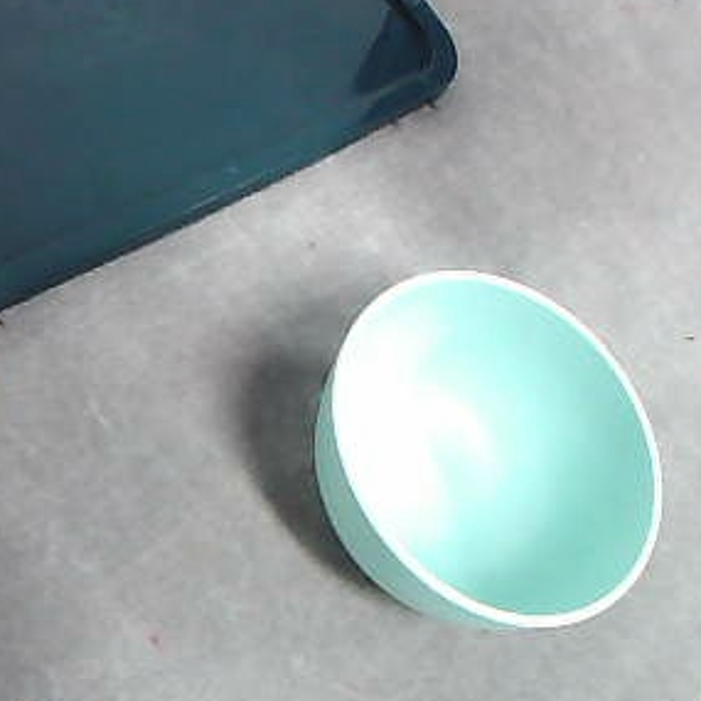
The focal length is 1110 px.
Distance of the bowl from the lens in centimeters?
That's 41.6cm.

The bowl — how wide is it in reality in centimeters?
Approximately 11.6cm.

